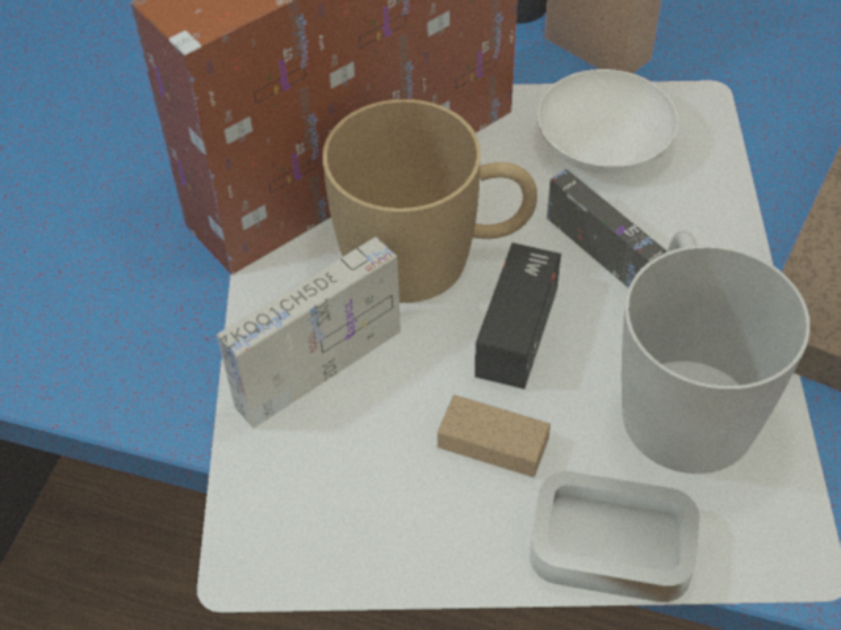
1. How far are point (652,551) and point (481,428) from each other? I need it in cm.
~12.0 cm
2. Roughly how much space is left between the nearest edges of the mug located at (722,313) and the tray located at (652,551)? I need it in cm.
~2.2 cm
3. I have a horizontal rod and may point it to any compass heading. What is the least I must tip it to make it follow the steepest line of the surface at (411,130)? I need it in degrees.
~89 degrees
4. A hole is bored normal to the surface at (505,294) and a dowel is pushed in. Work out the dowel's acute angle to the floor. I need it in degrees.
~90 degrees
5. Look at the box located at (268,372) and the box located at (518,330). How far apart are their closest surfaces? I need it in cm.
~5.5 cm
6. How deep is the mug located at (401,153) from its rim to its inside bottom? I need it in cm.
~9.3 cm
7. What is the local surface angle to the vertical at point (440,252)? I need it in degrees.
~4 degrees
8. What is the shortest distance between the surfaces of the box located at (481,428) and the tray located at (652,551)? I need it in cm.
~1.3 cm
